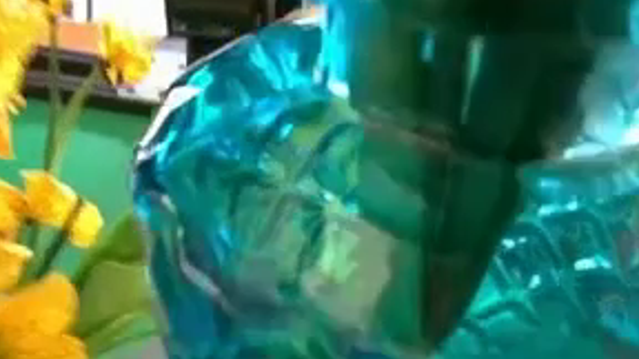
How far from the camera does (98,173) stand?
2.037ft

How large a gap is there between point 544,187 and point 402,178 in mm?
12

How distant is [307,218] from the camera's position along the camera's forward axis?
0.208 feet

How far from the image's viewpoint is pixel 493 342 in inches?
2.32

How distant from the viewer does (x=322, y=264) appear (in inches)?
2.43

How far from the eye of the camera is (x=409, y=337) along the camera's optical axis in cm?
6.0

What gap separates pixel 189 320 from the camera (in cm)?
6.7

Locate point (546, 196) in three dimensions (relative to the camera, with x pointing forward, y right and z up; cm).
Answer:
(6.0, 1.9, -0.1)

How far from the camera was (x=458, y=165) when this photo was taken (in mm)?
59

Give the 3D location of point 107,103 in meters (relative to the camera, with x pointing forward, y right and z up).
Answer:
(0.709, -0.204, 0.073)

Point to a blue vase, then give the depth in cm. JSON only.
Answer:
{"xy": [500, 315], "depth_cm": 5.9}

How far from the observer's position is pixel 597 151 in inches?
2.38

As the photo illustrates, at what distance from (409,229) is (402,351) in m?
0.010
